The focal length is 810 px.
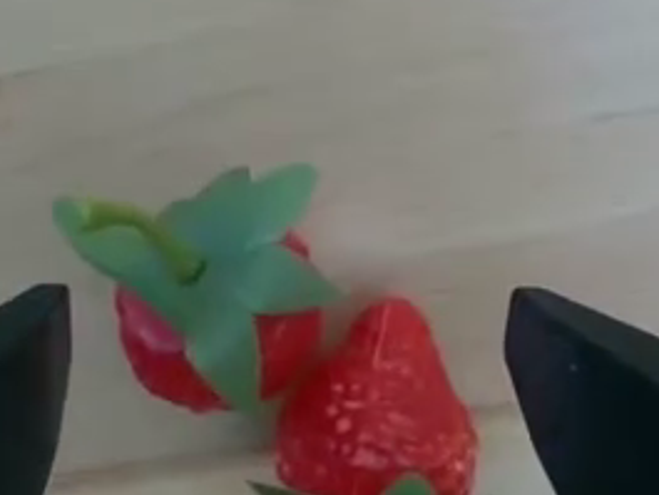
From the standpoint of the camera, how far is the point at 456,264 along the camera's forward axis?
14.0 cm

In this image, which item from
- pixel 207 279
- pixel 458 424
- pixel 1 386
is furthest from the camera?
pixel 458 424

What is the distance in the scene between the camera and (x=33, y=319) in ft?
0.292

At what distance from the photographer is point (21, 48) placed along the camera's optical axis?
0.119m

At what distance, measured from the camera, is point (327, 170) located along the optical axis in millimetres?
132

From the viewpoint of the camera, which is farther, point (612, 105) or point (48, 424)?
point (612, 105)

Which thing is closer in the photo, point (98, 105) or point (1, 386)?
point (1, 386)

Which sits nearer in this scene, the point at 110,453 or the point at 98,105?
the point at 98,105

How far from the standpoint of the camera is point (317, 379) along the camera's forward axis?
5.15 inches

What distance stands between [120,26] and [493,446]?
9.8cm

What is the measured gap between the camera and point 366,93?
0.420ft

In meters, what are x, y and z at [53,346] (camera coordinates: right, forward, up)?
(-0.033, 0.093, -0.012)

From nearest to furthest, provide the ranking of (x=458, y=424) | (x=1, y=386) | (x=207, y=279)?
(x=1, y=386)
(x=207, y=279)
(x=458, y=424)

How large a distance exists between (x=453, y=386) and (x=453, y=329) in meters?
0.011

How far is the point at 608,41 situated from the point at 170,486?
0.107 metres

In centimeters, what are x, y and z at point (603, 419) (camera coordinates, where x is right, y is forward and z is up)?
(2.8, 9.1, -1.8)

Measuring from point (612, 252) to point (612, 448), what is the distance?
0.191 ft

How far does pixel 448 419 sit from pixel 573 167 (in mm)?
45

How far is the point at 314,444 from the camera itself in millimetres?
127

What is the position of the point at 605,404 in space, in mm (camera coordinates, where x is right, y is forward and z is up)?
(28, 90, -16)

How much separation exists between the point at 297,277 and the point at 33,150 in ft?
0.160

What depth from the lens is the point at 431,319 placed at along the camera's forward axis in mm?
143

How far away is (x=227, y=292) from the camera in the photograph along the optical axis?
0.364ft
